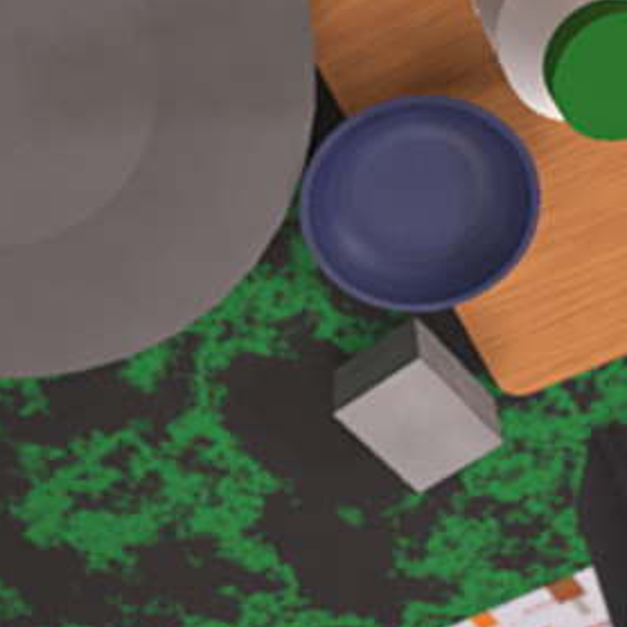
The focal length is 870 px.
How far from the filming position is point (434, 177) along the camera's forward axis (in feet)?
1.019

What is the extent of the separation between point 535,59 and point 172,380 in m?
0.219

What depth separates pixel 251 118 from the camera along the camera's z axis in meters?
0.292

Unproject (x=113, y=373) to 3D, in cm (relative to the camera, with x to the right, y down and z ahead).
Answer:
(-8.3, 2.5, 37.1)

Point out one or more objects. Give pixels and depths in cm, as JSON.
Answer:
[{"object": "block", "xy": [416, 407], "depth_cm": 33.8}, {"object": "bowl", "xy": [420, 204], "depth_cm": 31.7}, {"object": "bottle", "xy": [578, 23], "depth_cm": 18.9}]

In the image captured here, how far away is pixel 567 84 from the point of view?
0.630 ft

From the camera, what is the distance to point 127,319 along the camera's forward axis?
338 millimetres

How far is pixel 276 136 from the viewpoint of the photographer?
29.4cm

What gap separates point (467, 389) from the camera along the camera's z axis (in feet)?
1.149

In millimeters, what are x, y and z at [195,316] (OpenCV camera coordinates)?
(-45, 1, 334)

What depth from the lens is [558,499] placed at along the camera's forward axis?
403mm

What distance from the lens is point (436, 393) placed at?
1.097ft
